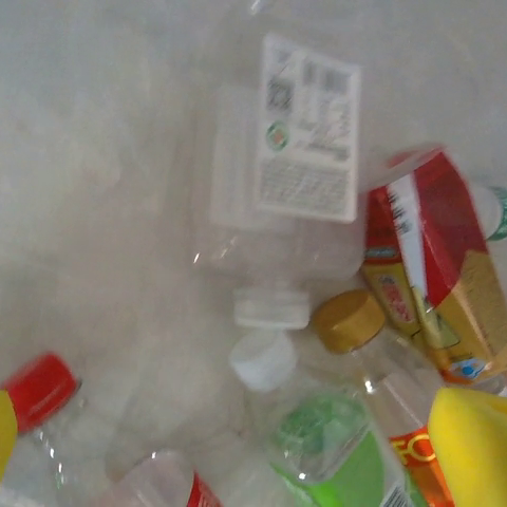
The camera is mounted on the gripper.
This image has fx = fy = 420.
What is the remaining forward travel for the fingers to reach the red-capped bottle located at (42, 383), in cm?
Answer: about 5.5 cm
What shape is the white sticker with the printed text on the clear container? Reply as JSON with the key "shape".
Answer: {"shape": "rectangle"}
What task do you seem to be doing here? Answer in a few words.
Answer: Picking up or sorting recyclables
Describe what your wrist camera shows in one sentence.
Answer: Several clear plastic bottles and a crumpled red and gold carton lie on a pale grey surface, with yellow gripper tips at the lower edges of the view.
Does the red-capped bottle located at (42, 383) lie left or right of the jaws?
Answer: left
